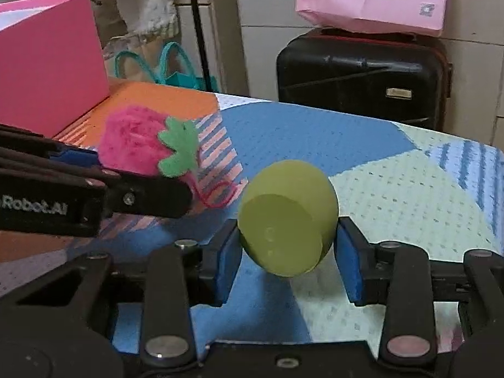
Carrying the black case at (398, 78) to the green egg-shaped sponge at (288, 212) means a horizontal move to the left in the frame.
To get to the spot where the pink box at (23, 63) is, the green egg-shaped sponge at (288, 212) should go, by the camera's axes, 22 cm to the left, 9 cm up and 15 cm forward.
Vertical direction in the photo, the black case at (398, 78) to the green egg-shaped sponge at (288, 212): down.
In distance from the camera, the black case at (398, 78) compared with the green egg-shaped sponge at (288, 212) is farther.
